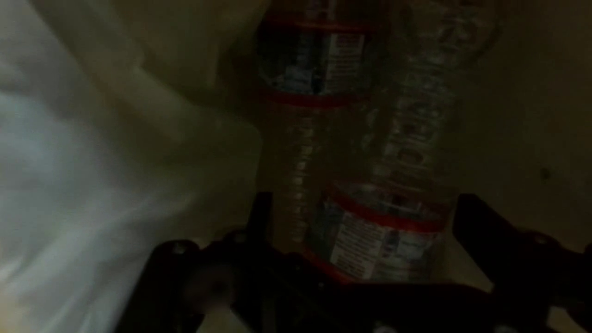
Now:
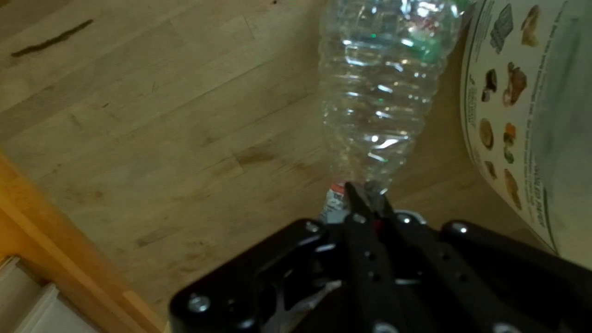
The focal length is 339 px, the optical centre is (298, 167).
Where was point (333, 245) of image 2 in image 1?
on the gripper
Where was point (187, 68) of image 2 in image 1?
out of view
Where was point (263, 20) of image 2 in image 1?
out of view
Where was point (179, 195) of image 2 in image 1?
out of view
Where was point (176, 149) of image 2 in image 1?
out of view
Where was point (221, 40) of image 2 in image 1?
out of view
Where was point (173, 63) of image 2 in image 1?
out of view
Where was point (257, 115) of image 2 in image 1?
out of view
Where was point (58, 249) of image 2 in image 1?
out of view
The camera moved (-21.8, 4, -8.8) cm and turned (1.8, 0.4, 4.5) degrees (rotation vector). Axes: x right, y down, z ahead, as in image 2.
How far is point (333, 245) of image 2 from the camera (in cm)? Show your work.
Same point in image 1: it moves with the camera, so can't triangulate
Depth by eye ~ 12.2 cm
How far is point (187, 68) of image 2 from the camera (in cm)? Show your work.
Same point in image 1: out of view, so can't triangulate
Depth by eye ~ 32.2 cm
